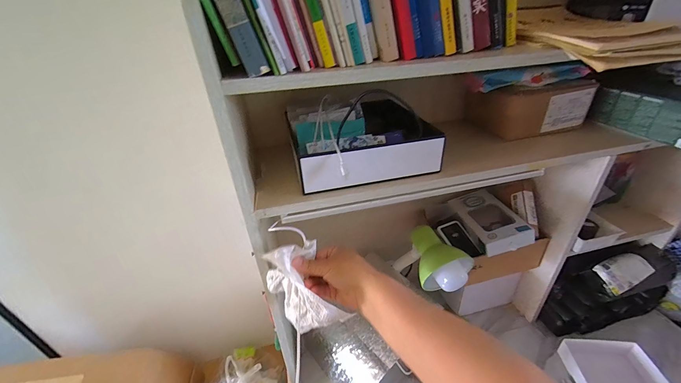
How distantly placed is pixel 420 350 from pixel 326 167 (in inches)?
9.80

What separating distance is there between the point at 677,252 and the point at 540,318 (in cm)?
31.3

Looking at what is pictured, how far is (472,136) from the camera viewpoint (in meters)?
0.58

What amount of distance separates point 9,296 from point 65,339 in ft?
0.50

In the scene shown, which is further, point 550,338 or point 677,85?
point 550,338

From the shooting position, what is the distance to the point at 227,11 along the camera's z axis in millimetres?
277

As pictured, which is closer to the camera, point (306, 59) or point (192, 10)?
point (192, 10)

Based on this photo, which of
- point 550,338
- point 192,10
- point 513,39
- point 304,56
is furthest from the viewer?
point 550,338

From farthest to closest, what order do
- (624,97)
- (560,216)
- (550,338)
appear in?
(550,338) > (560,216) > (624,97)

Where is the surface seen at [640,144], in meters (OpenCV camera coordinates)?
(0.482, -0.076, 0.464)

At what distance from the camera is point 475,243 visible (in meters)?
0.64

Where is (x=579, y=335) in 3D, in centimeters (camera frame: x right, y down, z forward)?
(56.8, 34.1, 68.5)

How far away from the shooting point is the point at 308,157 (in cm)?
38.8

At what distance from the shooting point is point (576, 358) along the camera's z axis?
24.31 inches

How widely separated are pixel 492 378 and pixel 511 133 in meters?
0.42

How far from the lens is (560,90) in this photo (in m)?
0.49

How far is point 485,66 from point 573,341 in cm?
65.2

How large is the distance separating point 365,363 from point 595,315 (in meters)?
0.54

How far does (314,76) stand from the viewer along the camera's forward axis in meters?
0.33

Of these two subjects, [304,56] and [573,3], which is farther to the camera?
[573,3]

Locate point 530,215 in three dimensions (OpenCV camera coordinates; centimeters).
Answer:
(40.1, 5.0, 61.0)

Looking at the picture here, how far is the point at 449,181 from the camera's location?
448 mm

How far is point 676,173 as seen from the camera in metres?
0.57
